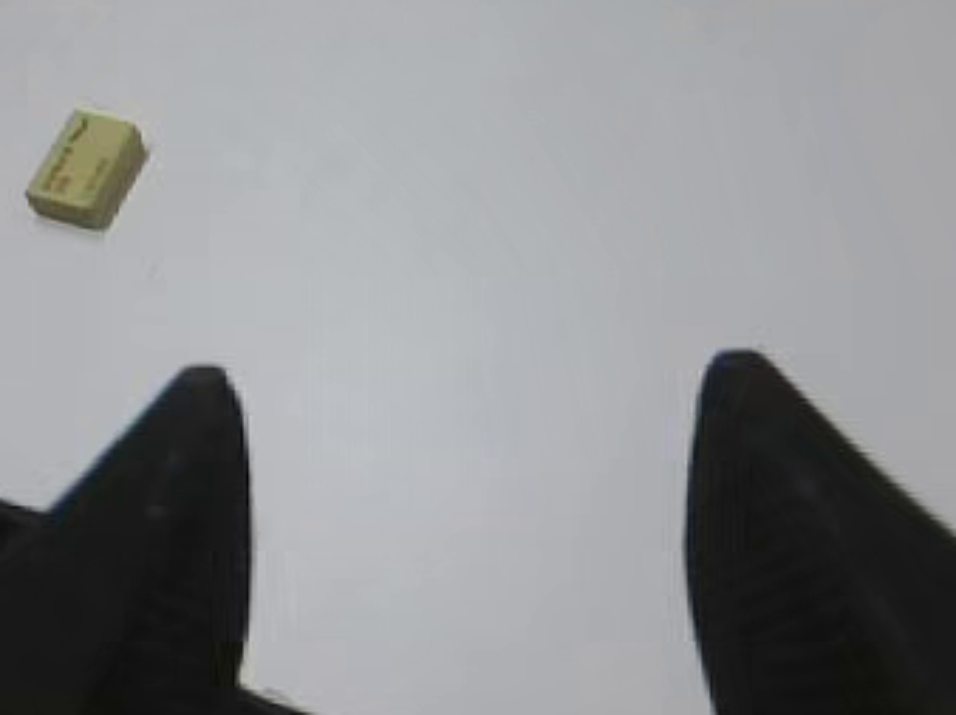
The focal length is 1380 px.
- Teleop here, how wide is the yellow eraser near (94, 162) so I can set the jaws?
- 0.024 m
